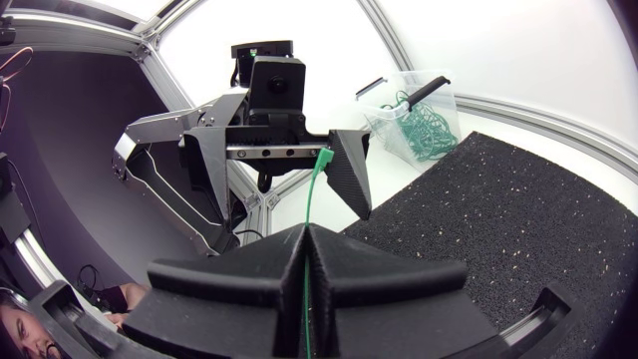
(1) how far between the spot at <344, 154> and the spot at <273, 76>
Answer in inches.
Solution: About 3 in, straight-line.
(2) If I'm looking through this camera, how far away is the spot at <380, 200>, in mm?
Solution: I'd say 483 mm.
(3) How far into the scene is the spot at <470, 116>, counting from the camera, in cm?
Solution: 51 cm.
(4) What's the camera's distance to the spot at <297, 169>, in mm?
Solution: 198 mm, roughly.
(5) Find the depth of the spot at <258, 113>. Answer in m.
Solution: Depth: 0.18 m.
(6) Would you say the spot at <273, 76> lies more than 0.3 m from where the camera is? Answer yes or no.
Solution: No.
